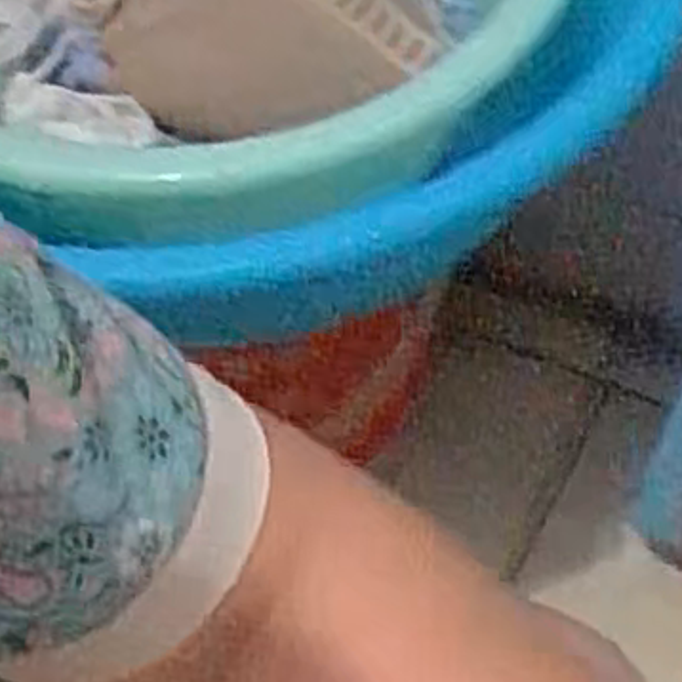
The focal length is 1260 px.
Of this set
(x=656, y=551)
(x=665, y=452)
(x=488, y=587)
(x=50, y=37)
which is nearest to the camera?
(x=488, y=587)

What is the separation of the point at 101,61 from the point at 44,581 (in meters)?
0.388

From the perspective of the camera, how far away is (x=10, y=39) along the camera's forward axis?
63.9 centimetres

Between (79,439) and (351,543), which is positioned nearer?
(79,439)

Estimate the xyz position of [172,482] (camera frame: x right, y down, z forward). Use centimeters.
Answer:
(-3.9, 3.3, 29.2)

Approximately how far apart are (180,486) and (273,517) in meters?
0.044

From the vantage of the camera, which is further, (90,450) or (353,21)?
(353,21)

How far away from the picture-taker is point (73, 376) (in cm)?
28.0

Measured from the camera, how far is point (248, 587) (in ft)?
1.066

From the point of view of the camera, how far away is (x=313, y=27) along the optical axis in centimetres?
58.4

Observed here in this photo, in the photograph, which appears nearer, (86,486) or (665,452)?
(86,486)

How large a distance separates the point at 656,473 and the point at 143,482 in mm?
621

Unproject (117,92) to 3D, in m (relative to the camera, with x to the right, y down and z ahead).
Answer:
(-0.106, -0.118, 0.606)

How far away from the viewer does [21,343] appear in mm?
273

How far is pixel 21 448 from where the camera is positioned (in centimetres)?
27.1

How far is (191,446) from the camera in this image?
29.8cm

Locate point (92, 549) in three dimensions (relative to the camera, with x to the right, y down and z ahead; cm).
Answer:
(-5.5, 4.6, 28.2)

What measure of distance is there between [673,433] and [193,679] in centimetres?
56.1

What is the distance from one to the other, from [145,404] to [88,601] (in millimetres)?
46

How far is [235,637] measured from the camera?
0.328 m

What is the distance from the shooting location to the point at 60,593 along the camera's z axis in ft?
0.927

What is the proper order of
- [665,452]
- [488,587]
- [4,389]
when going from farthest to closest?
[665,452] > [488,587] > [4,389]
